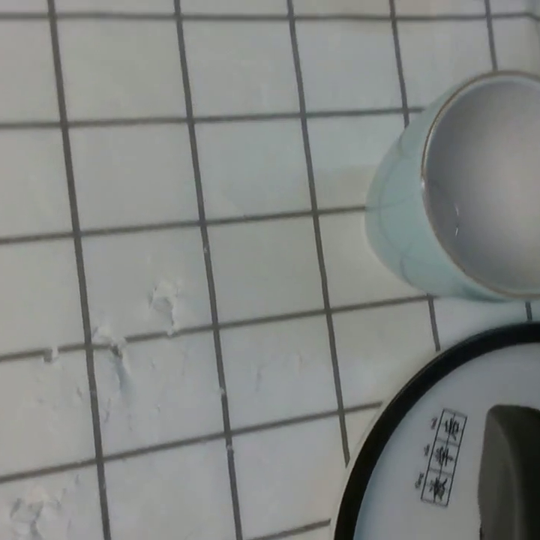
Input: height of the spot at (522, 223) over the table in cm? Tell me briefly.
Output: It's 5.6 centimetres up.
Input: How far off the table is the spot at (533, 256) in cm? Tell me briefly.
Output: It's 6.4 centimetres up.
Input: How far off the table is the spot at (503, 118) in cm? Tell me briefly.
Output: Its height is 6.2 centimetres.
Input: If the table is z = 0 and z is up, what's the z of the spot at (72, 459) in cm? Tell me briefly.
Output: It's 0.0 centimetres up.
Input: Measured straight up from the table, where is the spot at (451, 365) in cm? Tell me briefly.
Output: It's 2.0 centimetres up.
